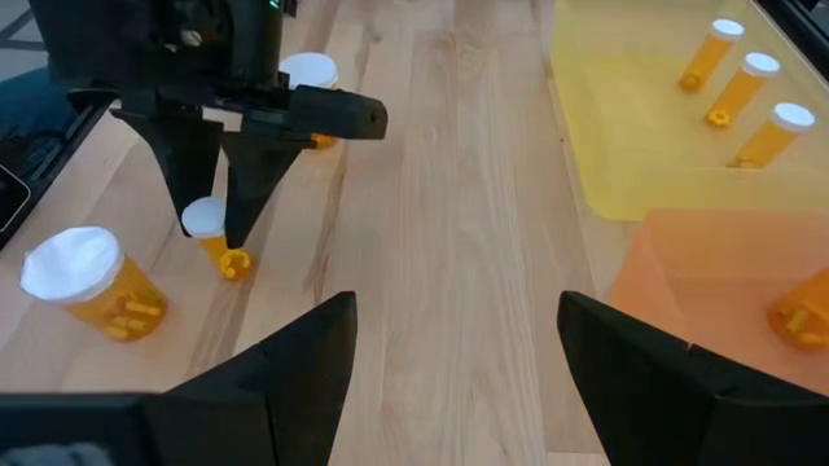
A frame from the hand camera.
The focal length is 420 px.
- What is the depth gap between the gripper fingertips and the white cap seen at column 73, row 264, along the approach direction only?
A: 4.9 centimeters
B: 10.0 centimeters
- B
- Please tell me the depth of the orange bin seen at column 718, row 260 as seen from the camera.
A: 14.3 centimeters
B: 28.3 centimeters
C: 56.1 centimeters
- B
- Which way should the end effector shift to line up with the white cap seen at column 73, row 264, left or right?
A: right
B: left
- B
- What lateral correction lines the TCP up with the orange bin seen at column 718, row 260?
A: right by 19.4 centimeters
B: left by 19.4 centimeters
- A
